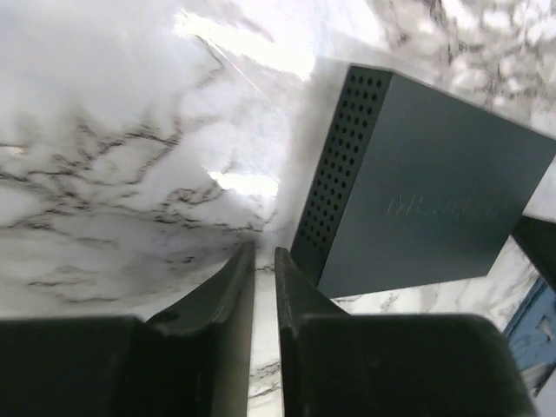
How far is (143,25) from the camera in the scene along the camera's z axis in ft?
0.321

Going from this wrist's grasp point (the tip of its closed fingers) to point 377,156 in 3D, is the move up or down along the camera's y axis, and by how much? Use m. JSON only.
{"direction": "up", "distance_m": 0.040}

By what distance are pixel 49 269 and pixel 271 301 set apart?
0.100 m

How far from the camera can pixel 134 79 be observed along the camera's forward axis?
103mm

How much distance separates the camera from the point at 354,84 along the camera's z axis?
0.132 meters

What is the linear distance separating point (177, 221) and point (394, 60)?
0.115 m

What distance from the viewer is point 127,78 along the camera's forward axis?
0.333ft

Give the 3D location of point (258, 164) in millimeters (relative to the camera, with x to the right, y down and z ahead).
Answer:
(-9, -19, 137)

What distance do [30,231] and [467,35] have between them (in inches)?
7.91

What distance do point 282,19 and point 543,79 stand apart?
190 mm

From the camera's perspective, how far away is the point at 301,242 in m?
0.158

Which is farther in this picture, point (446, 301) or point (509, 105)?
point (446, 301)

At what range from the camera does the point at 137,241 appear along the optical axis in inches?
4.96

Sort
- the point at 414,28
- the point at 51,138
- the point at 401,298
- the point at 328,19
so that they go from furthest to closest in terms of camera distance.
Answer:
the point at 401,298 > the point at 414,28 > the point at 328,19 > the point at 51,138

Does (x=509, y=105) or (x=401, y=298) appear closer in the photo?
(x=509, y=105)

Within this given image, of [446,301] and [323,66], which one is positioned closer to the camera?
[323,66]

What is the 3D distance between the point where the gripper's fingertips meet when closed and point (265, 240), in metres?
0.009

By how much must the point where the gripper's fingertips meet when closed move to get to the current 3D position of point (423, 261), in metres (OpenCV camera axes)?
(0.084, 0.008, 0.035)

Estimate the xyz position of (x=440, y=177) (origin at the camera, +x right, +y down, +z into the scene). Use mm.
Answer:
(75, -16, 159)

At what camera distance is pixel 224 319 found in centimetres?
7.3

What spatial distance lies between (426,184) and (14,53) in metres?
0.155

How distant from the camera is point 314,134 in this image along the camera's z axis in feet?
0.472

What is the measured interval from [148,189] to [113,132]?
2.2cm

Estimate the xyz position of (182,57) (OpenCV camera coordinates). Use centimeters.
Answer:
(-3.1, -4.9, 10.6)

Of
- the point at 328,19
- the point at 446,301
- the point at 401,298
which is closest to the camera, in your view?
the point at 328,19

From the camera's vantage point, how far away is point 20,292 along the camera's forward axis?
11.3 centimetres

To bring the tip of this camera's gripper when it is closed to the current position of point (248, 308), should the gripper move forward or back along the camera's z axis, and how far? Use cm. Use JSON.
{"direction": "back", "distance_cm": 3.9}
